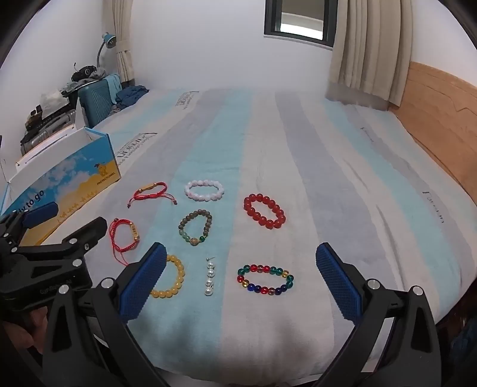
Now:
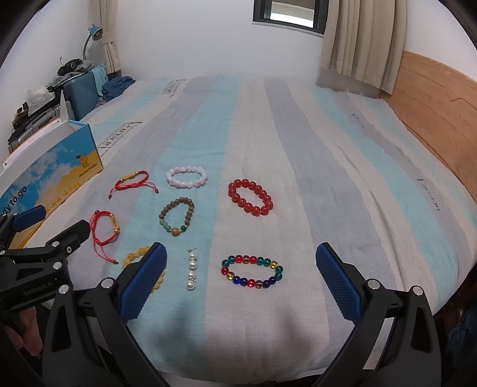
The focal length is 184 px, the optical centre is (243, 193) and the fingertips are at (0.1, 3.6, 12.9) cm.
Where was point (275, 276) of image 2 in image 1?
[286, 284]
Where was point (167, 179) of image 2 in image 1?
[185, 192]
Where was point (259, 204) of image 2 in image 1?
[272, 218]
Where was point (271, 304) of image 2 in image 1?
[282, 310]
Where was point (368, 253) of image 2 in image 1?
[373, 265]
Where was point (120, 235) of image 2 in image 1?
[140, 243]
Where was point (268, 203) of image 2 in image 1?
[280, 217]
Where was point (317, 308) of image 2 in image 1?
[324, 314]
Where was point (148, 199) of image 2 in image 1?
[167, 210]
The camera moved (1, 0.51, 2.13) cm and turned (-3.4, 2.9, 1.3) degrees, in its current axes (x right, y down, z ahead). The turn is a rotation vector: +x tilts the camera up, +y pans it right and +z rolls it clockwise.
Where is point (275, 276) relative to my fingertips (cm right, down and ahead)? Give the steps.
In image 1: (286, 284)
Lens distortion: too large to triangulate
Depth ≈ 21.3 cm
Right of the camera ≈ 4.0 cm
Down from the camera ≈ 10.4 cm
Offset = (right, down, depth) - fingertips = (4.0, 10.4, 21.3) - (0.1, 3.6, 12.9) = (3.9, 6.8, 8.4) cm
Between the fingers? no
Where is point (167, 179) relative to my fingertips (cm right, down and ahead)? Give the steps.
In image 1: (185, 192)
Lens distortion: small
With the camera's turn undone = (185, 192) rotated by (3.4, -2.9, -1.3) degrees = (174, 182)
Disparity in x = 174 - 167 = 7 px, too small to triangulate
Depth ≈ 32.2 cm
Right of the camera ≈ -14.3 cm
Down from the camera ≈ -2.7 cm
Offset = (right, down, depth) - fingertips = (-14.3, -2.7, 32.2) - (0.1, 3.6, 12.9) = (-14.4, -6.3, 19.3) cm
Between the fingers? no
